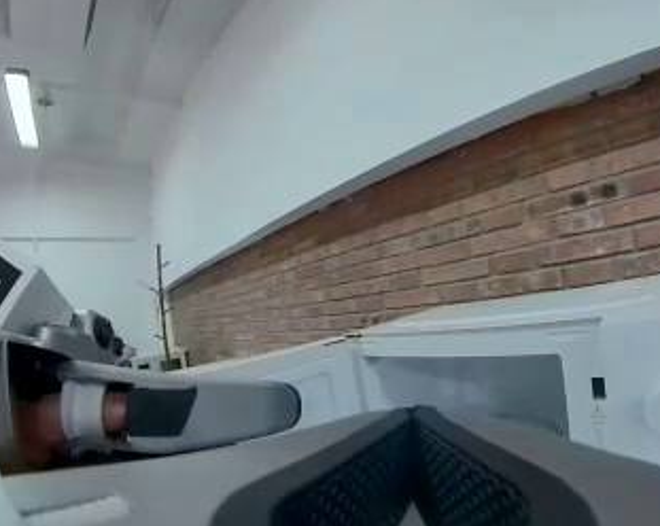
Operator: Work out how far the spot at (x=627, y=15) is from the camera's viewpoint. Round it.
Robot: ~35 centimeters
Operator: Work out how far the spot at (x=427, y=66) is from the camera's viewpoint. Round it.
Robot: ~75 centimeters
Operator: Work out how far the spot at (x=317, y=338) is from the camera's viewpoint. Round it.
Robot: ~144 centimeters
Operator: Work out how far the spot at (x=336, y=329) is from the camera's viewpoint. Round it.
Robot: ~133 centimeters
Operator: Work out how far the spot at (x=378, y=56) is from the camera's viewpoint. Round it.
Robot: ~89 centimeters
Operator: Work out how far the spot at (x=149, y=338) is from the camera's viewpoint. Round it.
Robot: ~404 centimeters
